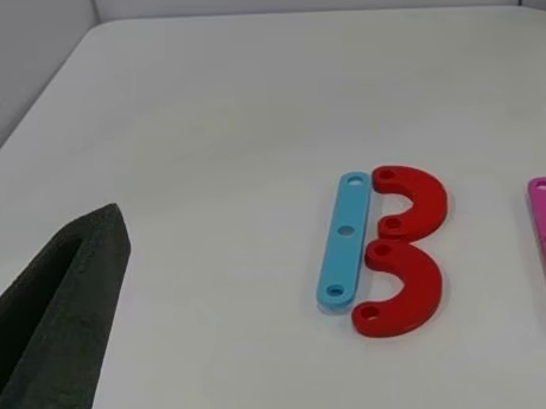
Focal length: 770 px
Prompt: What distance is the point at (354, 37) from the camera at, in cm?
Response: About 65.9 centimeters

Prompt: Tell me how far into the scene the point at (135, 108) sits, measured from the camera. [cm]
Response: About 60.7 centimeters

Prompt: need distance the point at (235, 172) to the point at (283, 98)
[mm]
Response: About 99 millimeters

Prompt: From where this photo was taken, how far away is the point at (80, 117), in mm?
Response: About 609 millimeters

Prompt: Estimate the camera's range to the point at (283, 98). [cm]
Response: About 58.9 centimeters

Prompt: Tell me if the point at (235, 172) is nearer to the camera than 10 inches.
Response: No

